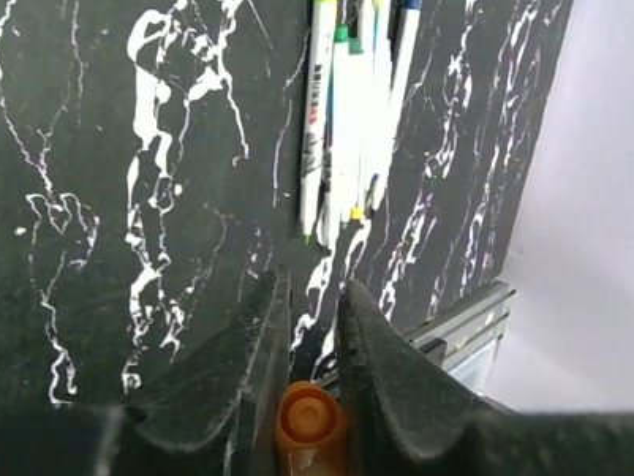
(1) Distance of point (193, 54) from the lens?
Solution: 266 millimeters.
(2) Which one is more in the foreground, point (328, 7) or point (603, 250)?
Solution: Point (328, 7).
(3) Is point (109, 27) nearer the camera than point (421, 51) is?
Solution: Yes.
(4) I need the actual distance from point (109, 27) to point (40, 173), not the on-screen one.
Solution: 54 millimeters.
